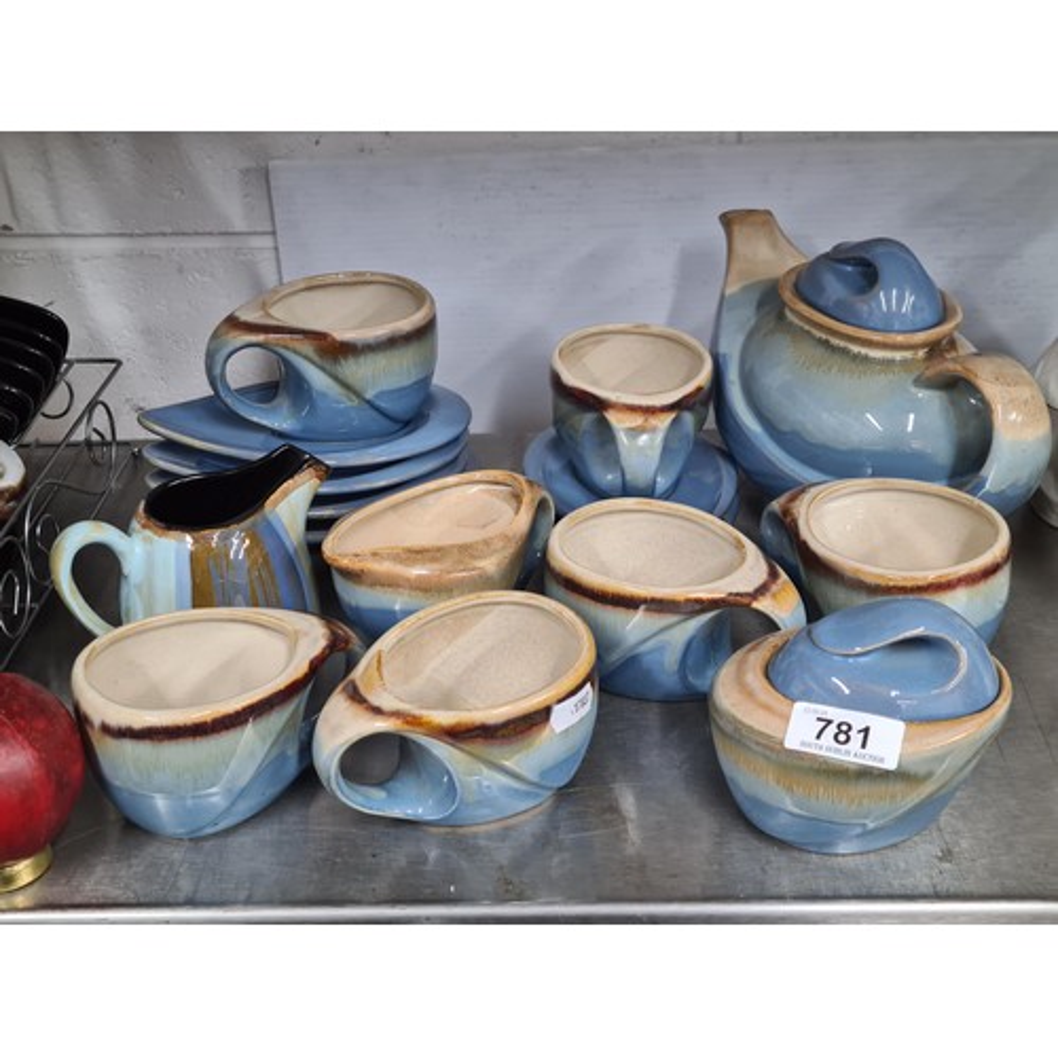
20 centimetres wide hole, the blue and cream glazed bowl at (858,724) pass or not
Yes.
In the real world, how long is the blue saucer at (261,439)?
That's around 16.9 centimetres.
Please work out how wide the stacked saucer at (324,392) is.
Somewhere near 16.6 centimetres.
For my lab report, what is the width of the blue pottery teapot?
18.7 centimetres wide.
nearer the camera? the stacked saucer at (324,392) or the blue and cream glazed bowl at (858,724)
the blue and cream glazed bowl
